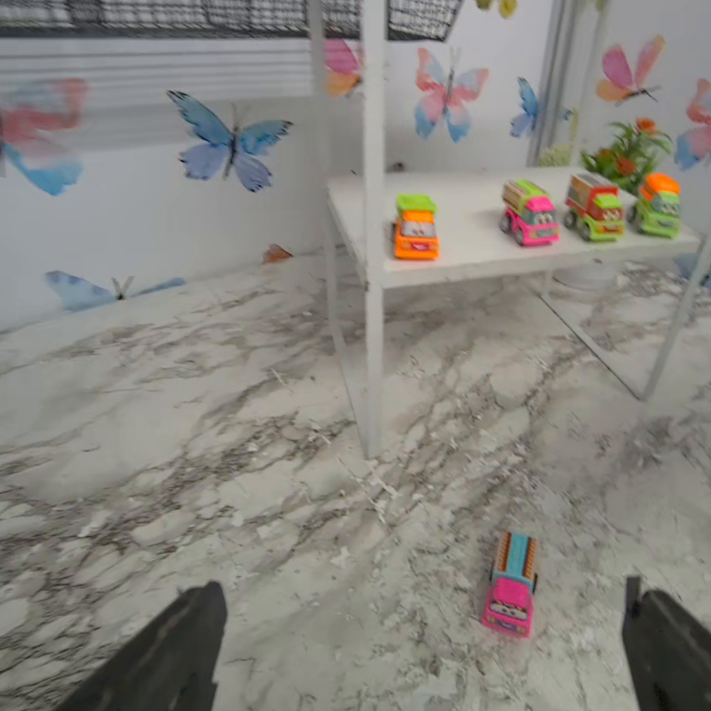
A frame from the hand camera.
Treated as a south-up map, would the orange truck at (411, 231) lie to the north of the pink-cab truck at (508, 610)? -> No
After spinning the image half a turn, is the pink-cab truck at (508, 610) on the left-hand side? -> Yes
